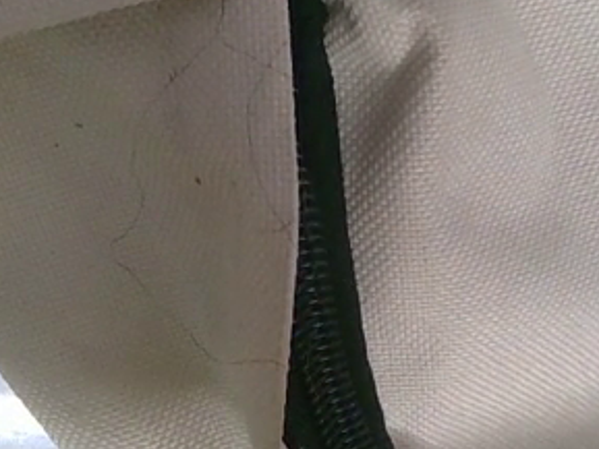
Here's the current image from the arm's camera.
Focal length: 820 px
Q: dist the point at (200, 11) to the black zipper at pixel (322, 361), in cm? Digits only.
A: 4.3
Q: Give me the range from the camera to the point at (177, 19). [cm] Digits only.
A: 9.0
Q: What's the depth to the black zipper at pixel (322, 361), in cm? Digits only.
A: 9.9
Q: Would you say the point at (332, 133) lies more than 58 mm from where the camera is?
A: yes
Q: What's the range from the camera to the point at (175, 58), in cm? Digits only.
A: 9.2
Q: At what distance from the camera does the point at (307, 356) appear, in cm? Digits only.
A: 9.9
